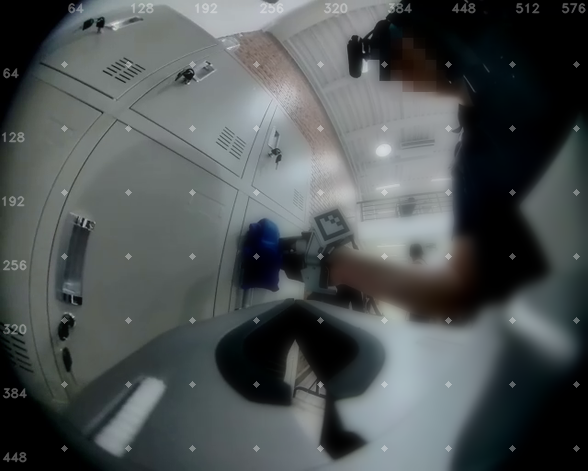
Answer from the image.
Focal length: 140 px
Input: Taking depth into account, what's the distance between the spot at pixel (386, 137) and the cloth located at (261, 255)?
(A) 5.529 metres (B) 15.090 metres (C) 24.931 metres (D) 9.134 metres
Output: (A) 5.529 metres
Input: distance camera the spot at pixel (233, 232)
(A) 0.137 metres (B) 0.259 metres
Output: (B) 0.259 metres
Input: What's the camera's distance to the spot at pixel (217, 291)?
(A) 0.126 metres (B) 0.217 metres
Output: (B) 0.217 metres
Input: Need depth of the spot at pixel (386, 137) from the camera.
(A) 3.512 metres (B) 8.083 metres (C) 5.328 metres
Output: (A) 3.512 metres
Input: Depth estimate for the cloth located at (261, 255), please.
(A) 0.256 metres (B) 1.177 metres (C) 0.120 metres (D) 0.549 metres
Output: (A) 0.256 metres
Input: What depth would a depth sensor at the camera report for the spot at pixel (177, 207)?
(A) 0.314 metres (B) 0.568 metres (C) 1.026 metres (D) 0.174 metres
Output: (D) 0.174 metres
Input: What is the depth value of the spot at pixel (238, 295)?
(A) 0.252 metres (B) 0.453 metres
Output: (A) 0.252 metres
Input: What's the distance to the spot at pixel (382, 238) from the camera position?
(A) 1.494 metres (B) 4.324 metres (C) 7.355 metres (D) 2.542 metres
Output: (B) 4.324 metres
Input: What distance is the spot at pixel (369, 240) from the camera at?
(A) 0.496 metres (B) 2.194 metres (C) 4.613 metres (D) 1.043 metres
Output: (C) 4.613 metres
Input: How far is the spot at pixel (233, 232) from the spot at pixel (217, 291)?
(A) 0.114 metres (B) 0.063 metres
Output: (A) 0.114 metres
